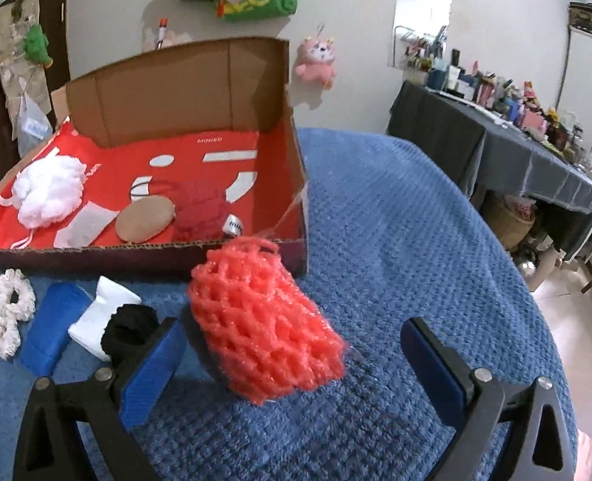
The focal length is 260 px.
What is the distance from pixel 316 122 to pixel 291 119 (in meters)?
1.14

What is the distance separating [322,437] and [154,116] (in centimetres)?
40.6

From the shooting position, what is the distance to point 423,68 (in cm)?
90.3

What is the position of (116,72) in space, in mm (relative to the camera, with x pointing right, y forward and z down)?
(-252, 243, -239)

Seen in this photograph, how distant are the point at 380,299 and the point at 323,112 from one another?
47.40 inches

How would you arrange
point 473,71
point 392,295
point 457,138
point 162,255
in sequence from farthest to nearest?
1. point 473,71
2. point 457,138
3. point 392,295
4. point 162,255

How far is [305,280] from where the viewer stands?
16.8 cm

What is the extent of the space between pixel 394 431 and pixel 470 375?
0.205 feet

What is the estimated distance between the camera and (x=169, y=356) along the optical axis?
0.09 metres

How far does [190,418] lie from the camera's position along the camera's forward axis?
0.10 meters

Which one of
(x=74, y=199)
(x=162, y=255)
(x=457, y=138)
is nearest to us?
(x=162, y=255)

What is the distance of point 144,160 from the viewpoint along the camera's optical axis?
0.920ft

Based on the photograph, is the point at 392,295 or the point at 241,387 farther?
the point at 392,295

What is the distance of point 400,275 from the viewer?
0.17 metres

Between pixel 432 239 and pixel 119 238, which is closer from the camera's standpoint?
pixel 119 238

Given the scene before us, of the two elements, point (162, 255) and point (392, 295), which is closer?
point (162, 255)

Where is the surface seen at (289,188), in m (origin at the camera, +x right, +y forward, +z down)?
(-0.005, 0.195, -0.039)

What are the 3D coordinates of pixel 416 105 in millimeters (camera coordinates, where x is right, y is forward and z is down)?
(516, 920, -580)

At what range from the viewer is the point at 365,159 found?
30.6 centimetres

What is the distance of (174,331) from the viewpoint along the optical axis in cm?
9.6

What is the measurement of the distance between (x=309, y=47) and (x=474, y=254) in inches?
42.66

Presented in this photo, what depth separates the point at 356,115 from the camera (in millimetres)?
1166

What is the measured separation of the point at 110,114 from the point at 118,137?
42mm
